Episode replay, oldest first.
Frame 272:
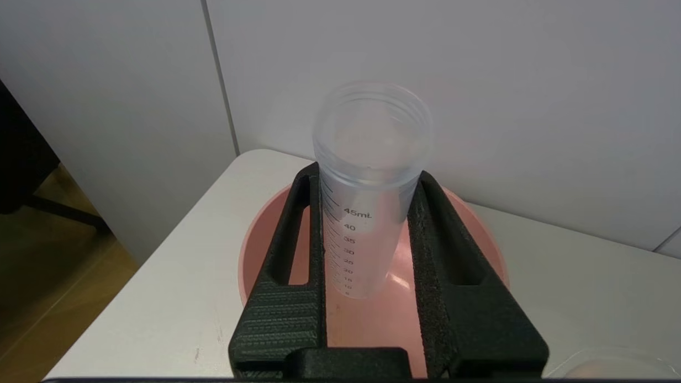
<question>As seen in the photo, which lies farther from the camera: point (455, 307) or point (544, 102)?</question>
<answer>Point (544, 102)</answer>
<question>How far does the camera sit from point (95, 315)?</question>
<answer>100.5cm</answer>
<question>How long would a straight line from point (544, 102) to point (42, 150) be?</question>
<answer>100.3cm</answer>
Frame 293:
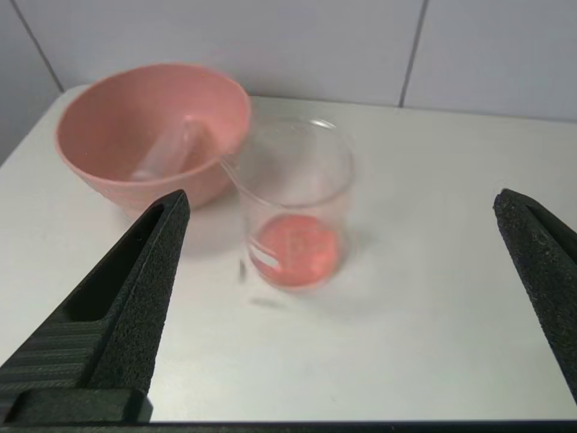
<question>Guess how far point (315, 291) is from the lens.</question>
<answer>30.2cm</answer>
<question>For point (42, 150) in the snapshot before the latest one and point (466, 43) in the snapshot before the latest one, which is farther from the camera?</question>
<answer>Point (42, 150) in the snapshot before the latest one</answer>
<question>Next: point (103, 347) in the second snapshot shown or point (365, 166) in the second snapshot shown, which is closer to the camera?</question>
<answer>Point (103, 347) in the second snapshot shown</answer>
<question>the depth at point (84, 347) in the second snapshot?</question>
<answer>6.8cm</answer>
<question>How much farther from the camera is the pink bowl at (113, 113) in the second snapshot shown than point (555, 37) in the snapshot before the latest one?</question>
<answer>13.8cm</answer>
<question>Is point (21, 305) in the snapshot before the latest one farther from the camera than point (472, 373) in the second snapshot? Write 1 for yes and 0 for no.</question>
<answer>1</answer>
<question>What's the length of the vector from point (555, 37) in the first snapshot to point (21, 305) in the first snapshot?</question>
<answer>140.6cm</answer>
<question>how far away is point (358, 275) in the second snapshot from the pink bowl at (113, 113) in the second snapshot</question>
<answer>25.8cm</answer>
